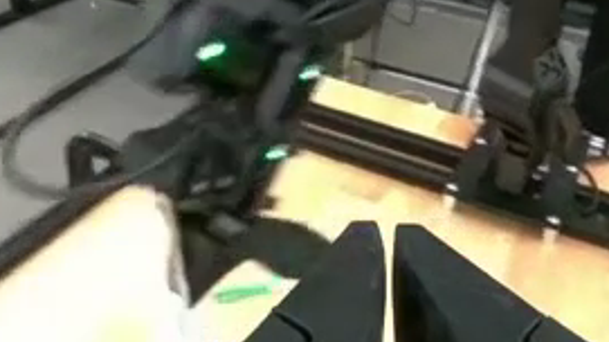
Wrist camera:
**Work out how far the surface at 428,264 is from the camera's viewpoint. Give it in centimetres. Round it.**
roughly 9 centimetres

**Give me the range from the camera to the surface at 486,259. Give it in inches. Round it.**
roughly 28 inches

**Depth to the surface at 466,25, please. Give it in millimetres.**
roughly 3340 millimetres

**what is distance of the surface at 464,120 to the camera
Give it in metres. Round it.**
roughly 0.92 metres

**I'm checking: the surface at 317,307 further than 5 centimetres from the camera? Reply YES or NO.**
YES

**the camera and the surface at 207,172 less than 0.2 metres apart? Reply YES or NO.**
NO

